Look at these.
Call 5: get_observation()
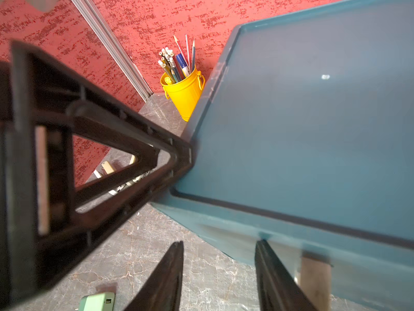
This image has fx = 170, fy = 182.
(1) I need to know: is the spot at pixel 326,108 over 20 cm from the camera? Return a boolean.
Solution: False
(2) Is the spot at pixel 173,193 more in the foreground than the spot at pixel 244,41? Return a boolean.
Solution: True
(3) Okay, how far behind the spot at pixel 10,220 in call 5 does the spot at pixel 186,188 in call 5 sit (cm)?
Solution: About 5.8 cm.
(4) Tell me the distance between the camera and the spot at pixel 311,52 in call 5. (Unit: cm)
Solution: About 13.1 cm.
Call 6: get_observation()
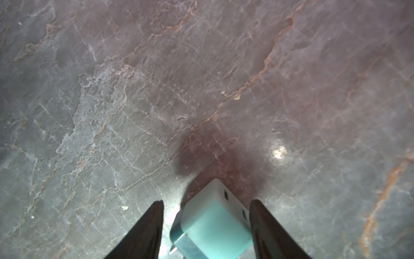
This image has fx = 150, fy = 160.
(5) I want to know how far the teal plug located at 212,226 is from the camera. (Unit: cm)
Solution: About 8.6 cm.
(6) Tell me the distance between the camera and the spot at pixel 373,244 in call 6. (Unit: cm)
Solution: About 10.9 cm.
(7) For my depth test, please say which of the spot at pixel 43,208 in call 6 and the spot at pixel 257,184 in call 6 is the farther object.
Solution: The spot at pixel 43,208 in call 6.
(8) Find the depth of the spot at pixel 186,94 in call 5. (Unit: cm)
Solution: About 43.1 cm.
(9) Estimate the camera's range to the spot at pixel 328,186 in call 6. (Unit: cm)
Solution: About 10.7 cm.
